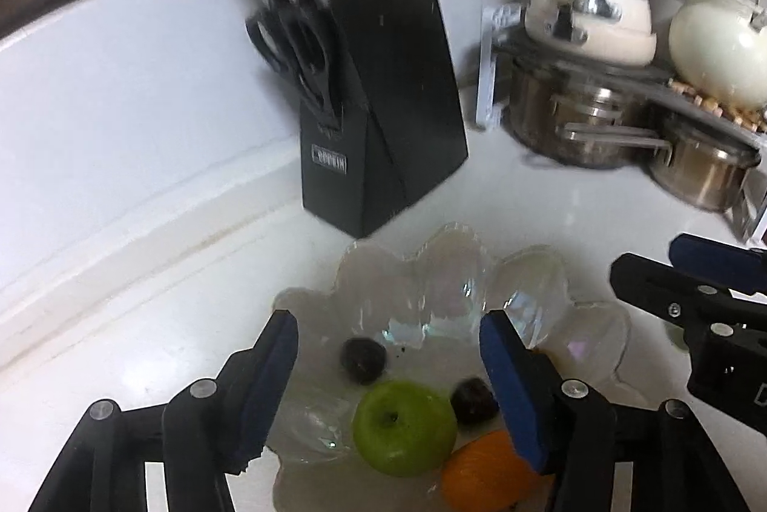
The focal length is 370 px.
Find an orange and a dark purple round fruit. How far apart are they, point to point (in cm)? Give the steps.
Orange: at (485, 476), depth ≈ 12.7 cm
Dark purple round fruit: at (364, 355), depth ≈ 20.1 cm
Difference in the image plane ≈ 6.3 cm
Depth difference = 20.1 - 12.7 = 7.4 cm
Distance = sqrt(difference in the image plane^2 + depth difference^2) = sqrt(6.3^2 + 7.4^2) = 9.7 cm
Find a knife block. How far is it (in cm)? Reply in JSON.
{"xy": [401, 139], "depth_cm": 30.0}
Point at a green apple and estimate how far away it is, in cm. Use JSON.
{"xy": [404, 426], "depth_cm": 14.9}
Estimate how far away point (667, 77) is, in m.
0.314
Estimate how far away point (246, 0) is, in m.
0.256
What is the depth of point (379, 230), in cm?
33.6
